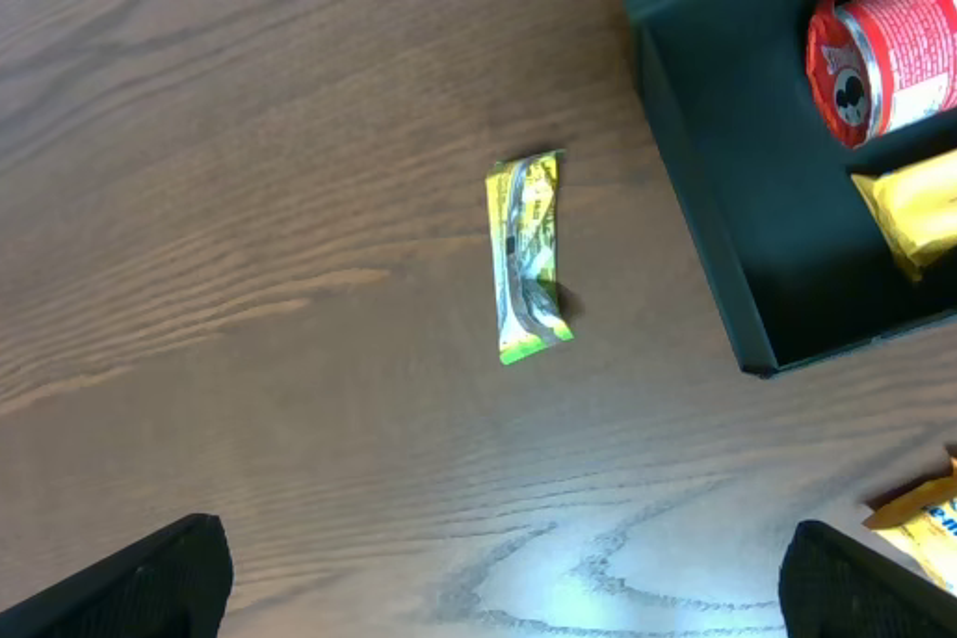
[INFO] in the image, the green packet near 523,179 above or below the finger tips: Above.
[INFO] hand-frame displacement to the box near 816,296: Right 0.176 m, down 0.056 m, forward 0.239 m.
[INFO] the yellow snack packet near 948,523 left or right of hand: Right.
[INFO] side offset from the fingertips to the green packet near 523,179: Right 0.013 m.
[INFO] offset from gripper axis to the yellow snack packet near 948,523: Right 0.222 m, down 0.142 m.
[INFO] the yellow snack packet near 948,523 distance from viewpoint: 0.296 m.
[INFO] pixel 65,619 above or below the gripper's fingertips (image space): Below.
